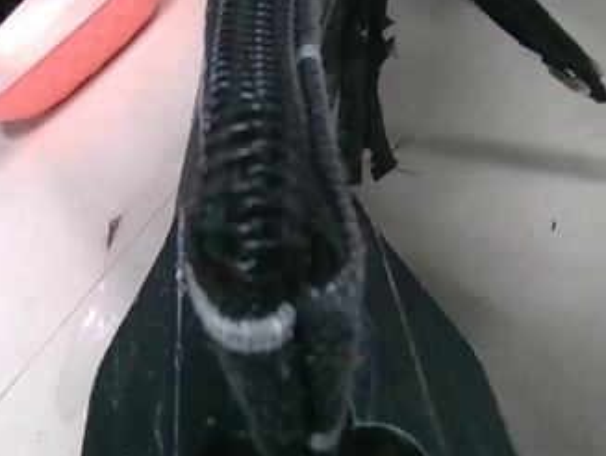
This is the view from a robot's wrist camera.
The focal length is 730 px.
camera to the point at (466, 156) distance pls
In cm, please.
17

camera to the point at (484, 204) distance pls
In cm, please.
16

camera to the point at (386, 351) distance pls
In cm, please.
7

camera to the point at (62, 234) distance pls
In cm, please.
29

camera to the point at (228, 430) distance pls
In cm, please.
6

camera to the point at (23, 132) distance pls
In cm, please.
41

